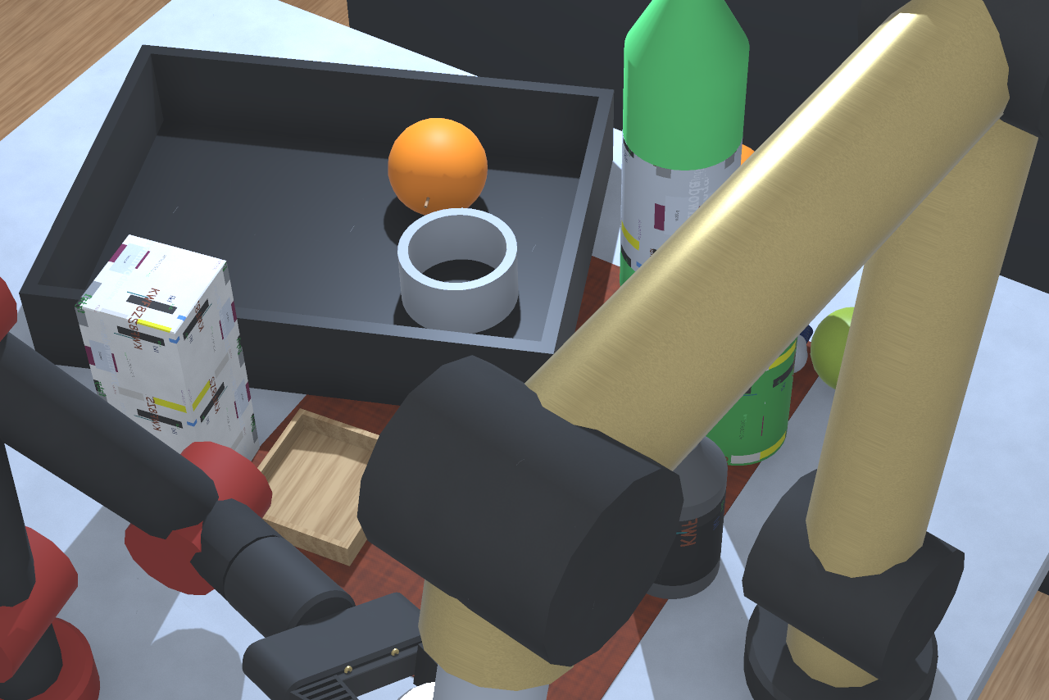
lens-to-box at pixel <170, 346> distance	1.29 meters
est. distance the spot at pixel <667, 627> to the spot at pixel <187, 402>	0.36 meters
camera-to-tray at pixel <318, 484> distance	1.43 meters
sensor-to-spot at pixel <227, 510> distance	1.27 meters
